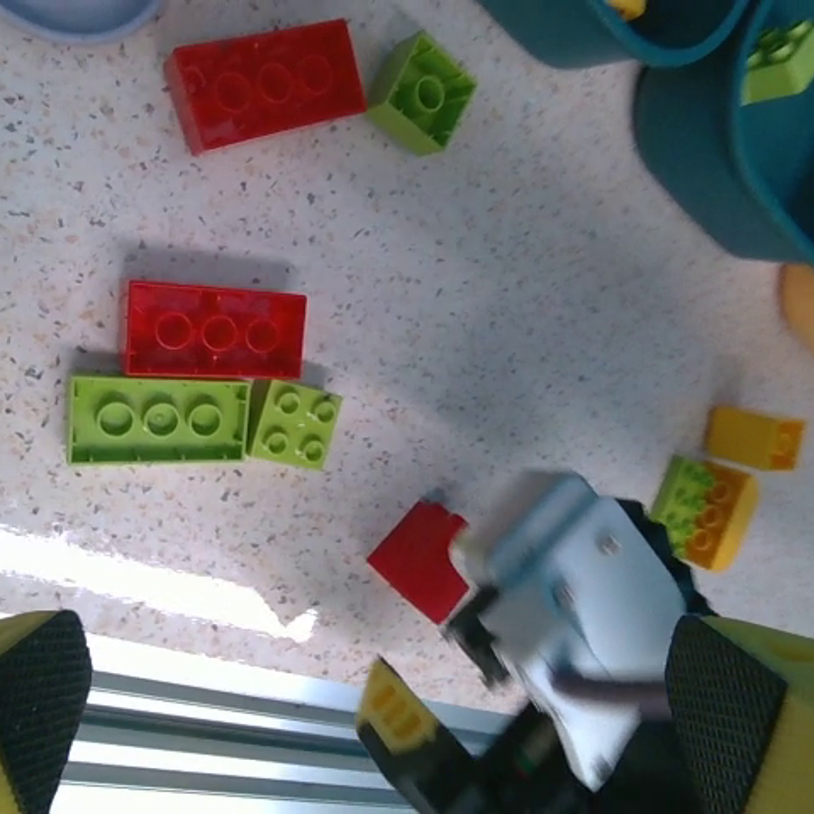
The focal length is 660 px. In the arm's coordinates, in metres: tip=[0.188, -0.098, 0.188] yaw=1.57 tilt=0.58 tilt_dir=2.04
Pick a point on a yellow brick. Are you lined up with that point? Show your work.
Yellow brick: pixel (752, 438)
Going straight down, the gripper lands at: (142, 414)
Gap right in the image ~ 0.338 m
Gap up in the image ~ -0.049 m
Image right, in the arm's axes = (cos(yaw), sin(yaw)) = (cos(1.57), sin(1.57)) = (0.001, 1.000)
Image up, in the arm's axes = (-sin(yaw), cos(yaw)) = (-1.000, 0.001)
Move = gap right * image right + gap up * image up = 0.338 * (0.001, 1.000) + (-0.049) * (-1.000, 0.001) = (0.049, 0.338) m
New position = tip + move = (0.188, -0.098) + (0.049, 0.338) = (0.237, 0.240) m
Distance to move = sqrt(0.049**2 + 0.338**2) = 0.342 m
Lined up (within 0.02 m)? 0.342 >= 0.02, so no
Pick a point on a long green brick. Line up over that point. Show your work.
Long green brick: pixel (156, 419)
Going straight down, the gripper lands at: (142, 414)
Gap right in the image ~ 0.005 m
Gap up in the image ~ -0.003 m
Image right, in the arm's axes = (cos(yaw), sin(yaw)) = (cos(1.57), sin(1.57)) = (0.001, 1.000)
Image up, in the arm's axes = (-sin(yaw), cos(yaw)) = (-1.000, 0.001)
Move = gap right * image right + gap up * image up = 0.005 * (0.001, 1.000) + (-0.003) * (-1.000, 0.001) = (0.003, 0.005) m
New position = tip + move = (0.188, -0.098) + (0.003, 0.005) = (0.191, -0.093) m
Distance to move = sqrt(0.003**2 + 0.005**2) = 0.006 m
Lined up before the move (within 0.02 m)? 0.006 < 0.02, so yes
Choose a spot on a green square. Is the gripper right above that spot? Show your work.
Green square: pixel (418, 92)
Going straight down, the gripper lands at: (142, 414)
Gap right in the image ~ 0.108 m
Gap up in the image ~ 0.116 m
Image right, in the arm's axes = (cos(yaw), sin(yaw)) = (cos(1.57), sin(1.57)) = (0.001, 1.000)
Image up, in the arm's axes = (-sin(yaw), cos(yaw)) = (-1.000, 0.001)
Move = gap right * image right + gap up * image up = 0.108 * (0.001, 1.000) + 0.116 * (-1.000, 0.001) = (-0.116, 0.108) m
New position = tip + move = (0.188, -0.098) + (-0.116, 0.108) = (0.072, 0.010) m
Distance to move = sqrt((-0.116)**2 + 0.108**2) = 0.158 m
Lined up (within 0.02 m)? 0.158 >= 0.02, so no
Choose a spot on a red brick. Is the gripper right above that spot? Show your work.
Red brick: pixel (216, 328)
Going straight down, the gripper lands at: (142, 414)
Gap right in the image ~ 0.026 m
Gap up in the image ~ 0.030 m
Image right, in the arm's axes = (cos(yaw), sin(yaw)) = (cos(1.57), sin(1.57)) = (0.001, 1.000)
Image up, in the arm's axes = (-sin(yaw), cos(yaw)) = (-1.000, 0.001)
Move = gap right * image right + gap up * image up = 0.026 * (0.001, 1.000) + 0.030 * (-1.000, 0.001) = (-0.030, 0.026) m
New position = tip + move = (0.188, -0.098) + (-0.030, 0.026) = (0.158, -0.072) m
Distance to move = sqrt((-0.030)**2 + 0.026**2) = 0.040 m
Lined up (within 0.02 m)? 0.040 >= 0.02, so no
